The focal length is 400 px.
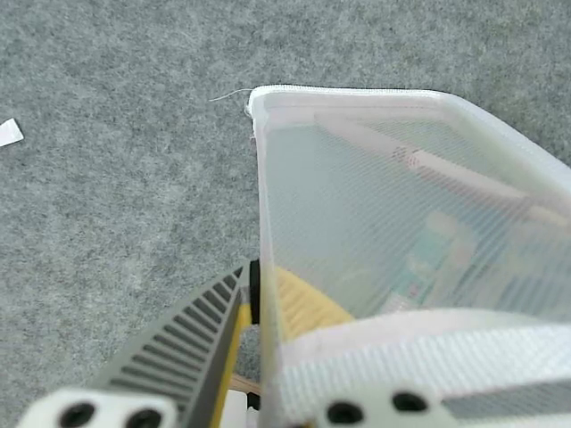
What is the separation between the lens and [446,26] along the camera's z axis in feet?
0.663

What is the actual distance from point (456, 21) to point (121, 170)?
0.191m

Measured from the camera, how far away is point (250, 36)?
224 mm

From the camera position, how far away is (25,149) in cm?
22.7

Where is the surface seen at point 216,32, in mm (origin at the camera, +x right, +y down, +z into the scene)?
(-32, -98, 224)

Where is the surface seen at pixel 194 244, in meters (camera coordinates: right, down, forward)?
(-0.047, 0.020, 0.238)

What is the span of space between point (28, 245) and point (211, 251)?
106 mm

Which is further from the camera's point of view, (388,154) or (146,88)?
(146,88)

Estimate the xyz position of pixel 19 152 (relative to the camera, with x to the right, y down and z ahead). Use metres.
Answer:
(-0.142, -0.032, 0.227)

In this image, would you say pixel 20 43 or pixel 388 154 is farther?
pixel 20 43

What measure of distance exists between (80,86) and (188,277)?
0.408ft

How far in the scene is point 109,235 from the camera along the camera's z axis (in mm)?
235

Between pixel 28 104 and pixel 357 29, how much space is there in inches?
7.23

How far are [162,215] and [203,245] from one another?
29 mm

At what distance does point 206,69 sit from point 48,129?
0.309 ft

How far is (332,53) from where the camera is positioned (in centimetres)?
21.9

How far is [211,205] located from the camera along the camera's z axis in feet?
0.757

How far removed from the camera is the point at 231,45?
8.88 inches

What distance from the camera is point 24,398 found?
0.863 feet

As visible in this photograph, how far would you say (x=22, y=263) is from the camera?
0.242m

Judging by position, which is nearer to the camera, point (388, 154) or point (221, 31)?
point (388, 154)
